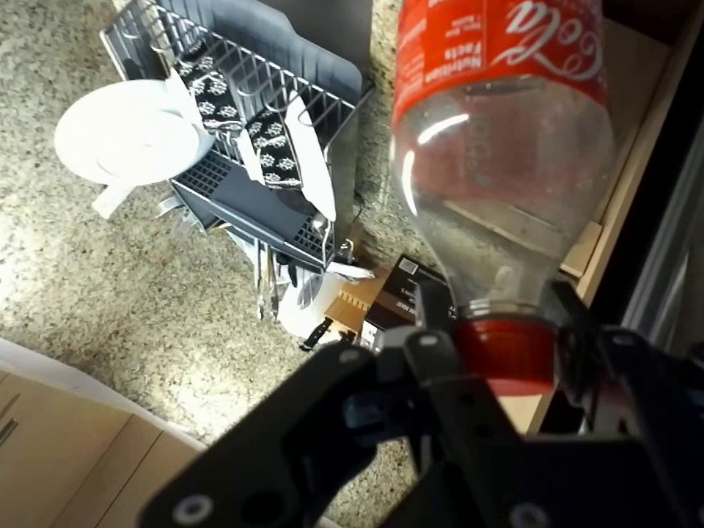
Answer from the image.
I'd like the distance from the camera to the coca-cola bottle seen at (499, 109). 5.7 inches.
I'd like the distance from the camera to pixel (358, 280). 51.2 inches.
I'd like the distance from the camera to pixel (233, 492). 3.3 inches.
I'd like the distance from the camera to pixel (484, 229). 5.9 inches.
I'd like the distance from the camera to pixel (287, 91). 31.5 inches.
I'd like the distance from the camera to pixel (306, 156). 30.5 inches.
